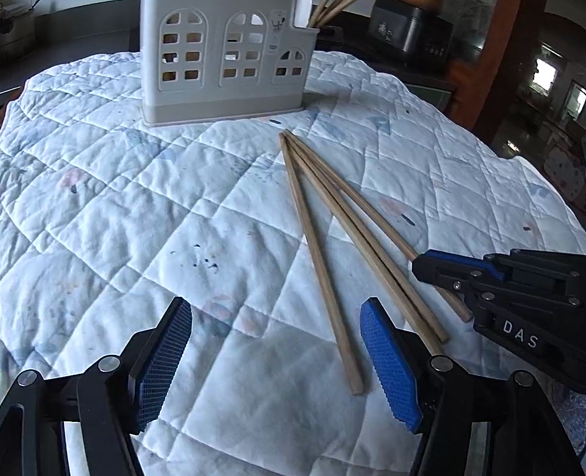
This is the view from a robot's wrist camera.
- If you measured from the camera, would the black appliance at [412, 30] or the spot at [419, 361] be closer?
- the spot at [419, 361]
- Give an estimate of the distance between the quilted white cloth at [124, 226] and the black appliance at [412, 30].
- roughly 1.07m
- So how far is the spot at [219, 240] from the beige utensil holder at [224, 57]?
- roughly 0.19m
